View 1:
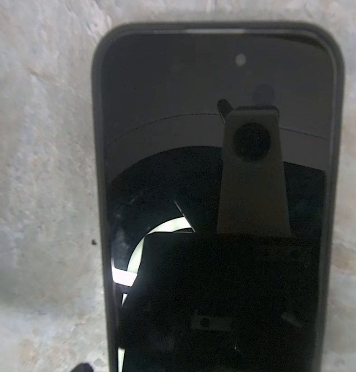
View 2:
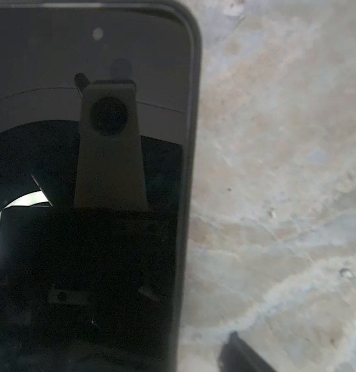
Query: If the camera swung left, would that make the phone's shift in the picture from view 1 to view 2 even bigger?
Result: no
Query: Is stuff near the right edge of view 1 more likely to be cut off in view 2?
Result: no
